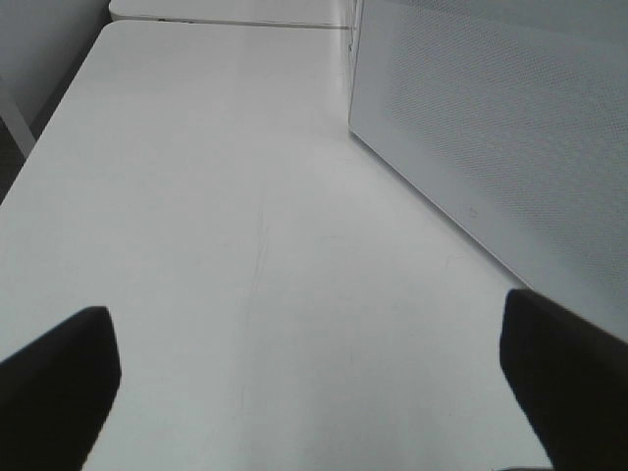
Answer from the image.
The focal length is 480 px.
Input: Guess how far the spot at x=559, y=387 is from the lens.
Output: 9.9 cm
Input: Which would the camera see as farther away: the spot at x=109, y=267 or the spot at x=621, y=289?
Output: the spot at x=109, y=267
Input: Give me the range from the camera to the spot at x=53, y=67.
Output: 64.1 cm
Input: is the spot at x=477, y=347 further away than 82 cm from cam
Output: nope
